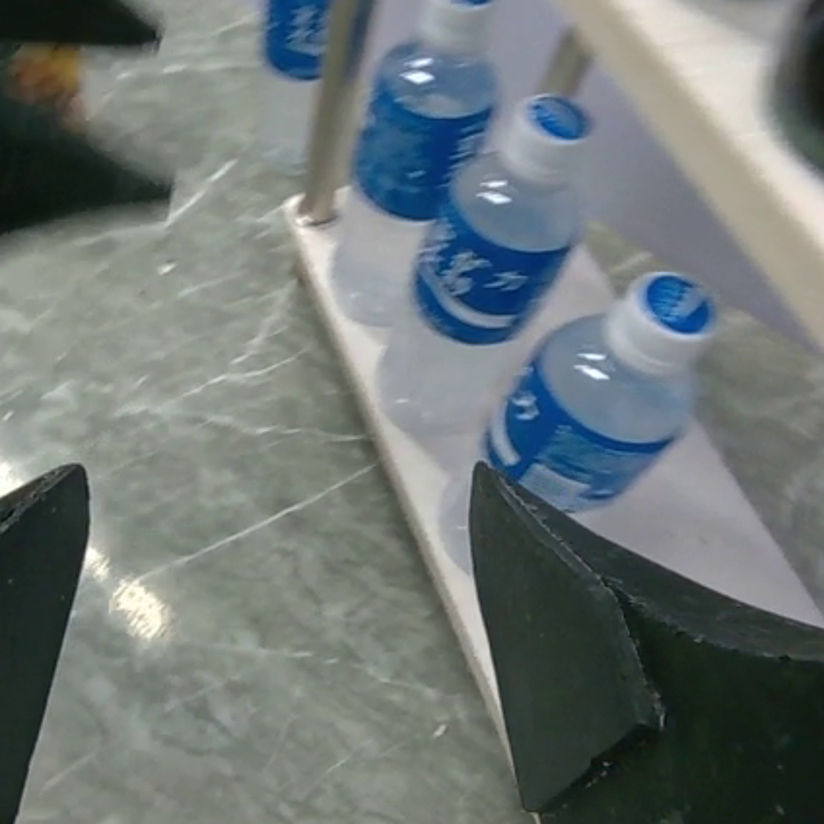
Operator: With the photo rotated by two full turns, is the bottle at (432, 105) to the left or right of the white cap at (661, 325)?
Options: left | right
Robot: left
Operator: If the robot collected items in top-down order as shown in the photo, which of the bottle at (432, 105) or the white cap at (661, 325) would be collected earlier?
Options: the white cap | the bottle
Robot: the bottle
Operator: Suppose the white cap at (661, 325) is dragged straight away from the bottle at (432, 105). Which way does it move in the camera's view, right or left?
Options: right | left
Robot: right
